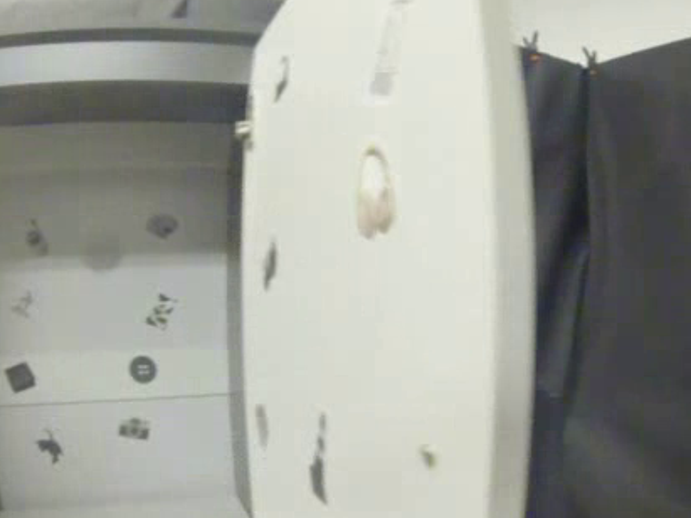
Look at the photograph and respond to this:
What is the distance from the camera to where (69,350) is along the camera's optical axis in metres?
0.68

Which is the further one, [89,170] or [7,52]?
[89,170]

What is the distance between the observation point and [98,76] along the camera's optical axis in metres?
0.53

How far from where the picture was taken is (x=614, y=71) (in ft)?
3.79

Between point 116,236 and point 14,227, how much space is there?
0.15m

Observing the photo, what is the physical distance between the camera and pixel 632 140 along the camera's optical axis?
3.566ft

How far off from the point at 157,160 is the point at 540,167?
0.82 metres

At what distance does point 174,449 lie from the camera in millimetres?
707

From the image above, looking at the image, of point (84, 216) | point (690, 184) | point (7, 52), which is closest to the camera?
point (7, 52)

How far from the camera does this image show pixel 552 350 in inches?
45.29

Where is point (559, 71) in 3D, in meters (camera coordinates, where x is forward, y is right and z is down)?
(1.223, 0.497, -0.558)

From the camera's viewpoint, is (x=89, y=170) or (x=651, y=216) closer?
(x=89, y=170)

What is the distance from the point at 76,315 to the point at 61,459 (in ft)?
0.75

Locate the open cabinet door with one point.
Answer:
(384, 313)

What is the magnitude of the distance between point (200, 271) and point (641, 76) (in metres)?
1.05

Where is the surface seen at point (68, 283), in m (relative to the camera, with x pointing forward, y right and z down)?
(0.696, -0.381, 0.019)

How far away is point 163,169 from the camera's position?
30.55 inches

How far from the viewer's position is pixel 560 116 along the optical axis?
1210 millimetres
